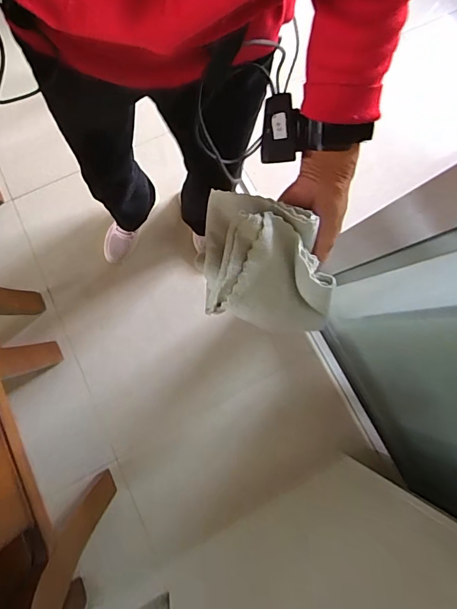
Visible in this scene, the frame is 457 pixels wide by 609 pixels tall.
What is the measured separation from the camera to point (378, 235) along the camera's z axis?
0.719 metres

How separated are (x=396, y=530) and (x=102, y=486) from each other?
2.044 feet

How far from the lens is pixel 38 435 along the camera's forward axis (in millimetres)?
1090

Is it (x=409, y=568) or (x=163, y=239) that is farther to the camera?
(x=163, y=239)

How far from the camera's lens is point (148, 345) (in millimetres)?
1227

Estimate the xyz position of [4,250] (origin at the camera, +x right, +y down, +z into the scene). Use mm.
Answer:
(-642, -152, 1127)

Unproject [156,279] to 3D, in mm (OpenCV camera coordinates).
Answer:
(-218, -80, 1239)

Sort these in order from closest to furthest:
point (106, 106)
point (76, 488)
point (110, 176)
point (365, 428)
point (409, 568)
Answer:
point (106, 106) → point (110, 176) → point (409, 568) → point (76, 488) → point (365, 428)

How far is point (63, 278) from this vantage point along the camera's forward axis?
117.8 cm

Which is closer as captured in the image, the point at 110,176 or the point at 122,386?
the point at 110,176

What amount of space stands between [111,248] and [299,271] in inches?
32.65

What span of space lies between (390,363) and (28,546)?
820 mm

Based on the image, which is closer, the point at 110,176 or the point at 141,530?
the point at 110,176

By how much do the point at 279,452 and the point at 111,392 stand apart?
0.463 m

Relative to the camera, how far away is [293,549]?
1.086 metres

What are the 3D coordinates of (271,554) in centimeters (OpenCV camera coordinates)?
(7.9, 52.4, 108.7)

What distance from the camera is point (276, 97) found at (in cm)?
40.2

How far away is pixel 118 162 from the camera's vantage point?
0.759 meters

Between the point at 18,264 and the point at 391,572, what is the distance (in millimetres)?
1085

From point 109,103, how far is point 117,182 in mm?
213

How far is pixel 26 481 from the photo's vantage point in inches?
30.05

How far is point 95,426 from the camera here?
3.800 feet

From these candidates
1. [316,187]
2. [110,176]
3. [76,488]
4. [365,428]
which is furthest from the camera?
[365,428]
